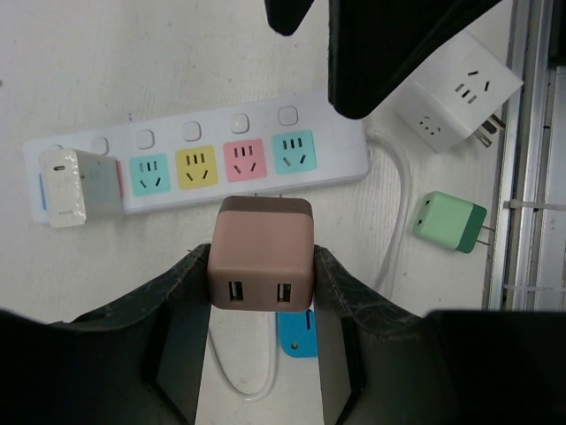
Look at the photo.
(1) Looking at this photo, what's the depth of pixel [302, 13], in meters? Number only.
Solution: 0.16
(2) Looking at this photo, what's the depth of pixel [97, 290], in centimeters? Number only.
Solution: 33
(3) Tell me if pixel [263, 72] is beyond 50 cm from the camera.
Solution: no
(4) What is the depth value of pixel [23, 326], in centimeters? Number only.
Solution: 4
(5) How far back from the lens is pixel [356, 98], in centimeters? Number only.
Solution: 10
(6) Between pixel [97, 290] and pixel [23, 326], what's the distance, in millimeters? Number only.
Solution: 329
